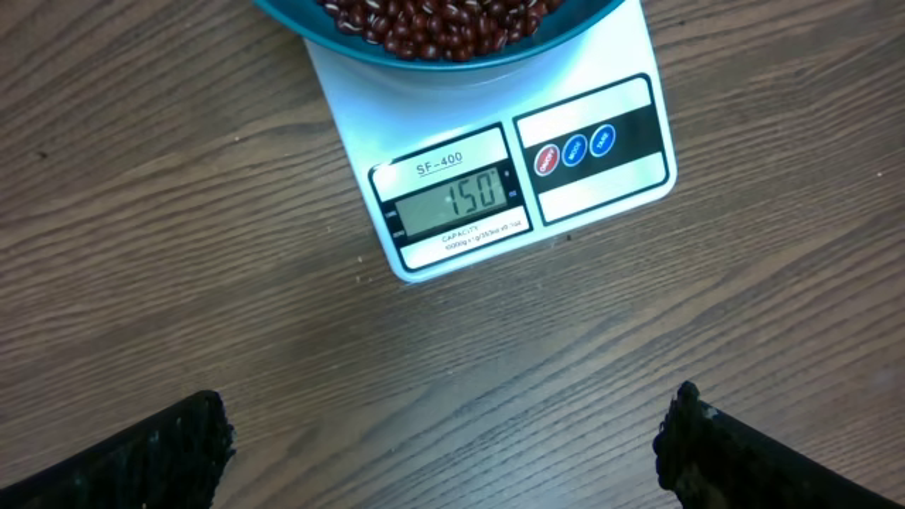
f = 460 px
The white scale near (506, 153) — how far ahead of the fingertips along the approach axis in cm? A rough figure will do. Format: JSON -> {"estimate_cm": 15}
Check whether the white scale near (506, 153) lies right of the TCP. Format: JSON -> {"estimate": true}
